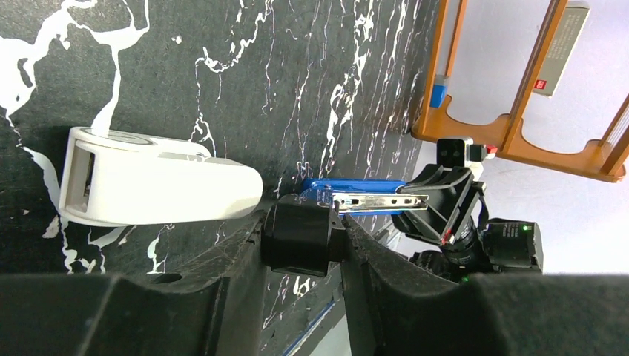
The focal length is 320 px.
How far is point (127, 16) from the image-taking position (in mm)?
109

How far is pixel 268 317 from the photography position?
281 millimetres

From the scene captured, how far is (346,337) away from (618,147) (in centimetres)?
53.1

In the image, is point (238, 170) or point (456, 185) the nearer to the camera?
point (238, 170)

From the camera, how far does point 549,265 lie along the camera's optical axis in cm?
69.7

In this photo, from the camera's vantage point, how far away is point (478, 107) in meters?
0.719

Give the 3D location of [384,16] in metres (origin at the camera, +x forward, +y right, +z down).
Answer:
(0.319, 0.076, -0.164)

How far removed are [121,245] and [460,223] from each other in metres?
0.354

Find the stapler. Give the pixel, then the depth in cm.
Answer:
(356, 189), 29.1 cm

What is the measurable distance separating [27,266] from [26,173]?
0.105ft

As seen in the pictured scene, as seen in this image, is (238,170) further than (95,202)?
Yes

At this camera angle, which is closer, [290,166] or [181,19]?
[181,19]

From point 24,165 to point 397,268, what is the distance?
113 mm

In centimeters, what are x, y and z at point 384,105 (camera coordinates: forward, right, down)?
(40.2, 9.5, -9.4)

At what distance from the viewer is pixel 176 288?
0.063 m

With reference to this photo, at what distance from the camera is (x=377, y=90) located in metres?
0.362

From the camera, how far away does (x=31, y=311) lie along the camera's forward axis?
0.103ft

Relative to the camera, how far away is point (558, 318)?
0.101 ft
